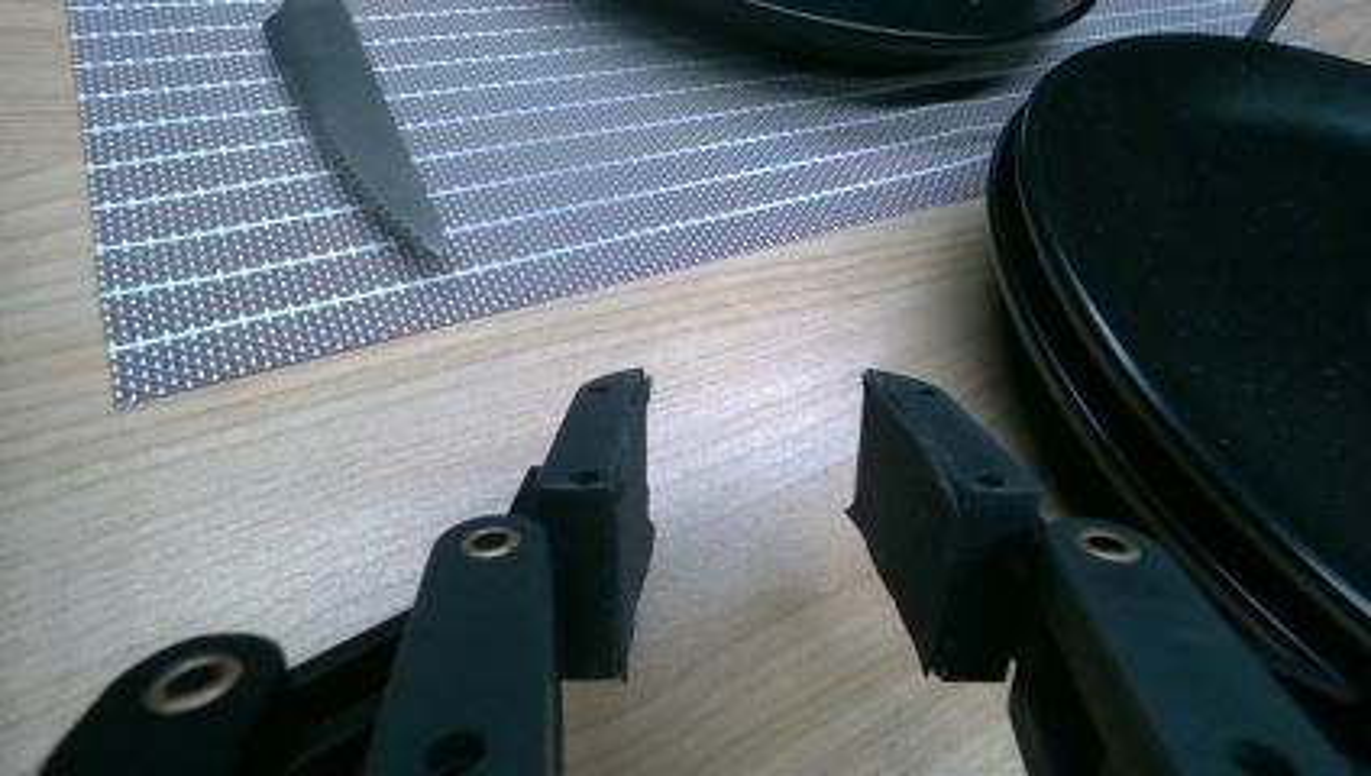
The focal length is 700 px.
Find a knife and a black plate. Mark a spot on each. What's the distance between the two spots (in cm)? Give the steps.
Knife: pixel (347, 124), depth ≈ 15.5 cm
Black plate: pixel (1194, 276), depth ≈ 15.5 cm
Gap across the image ≈ 19.1 cm
Depth gap = 15.5 - 15.5 = 0.0 cm
Straight-line distance = sqrt(gap across the image^2 + depth gap^2) = sqrt(19.1^2 + 0.0^2) = 19.1 cm
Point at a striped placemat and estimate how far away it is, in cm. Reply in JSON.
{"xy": [648, 179], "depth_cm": 17.0}
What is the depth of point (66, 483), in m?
0.105
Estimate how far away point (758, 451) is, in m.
0.131
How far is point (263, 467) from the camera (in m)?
0.112
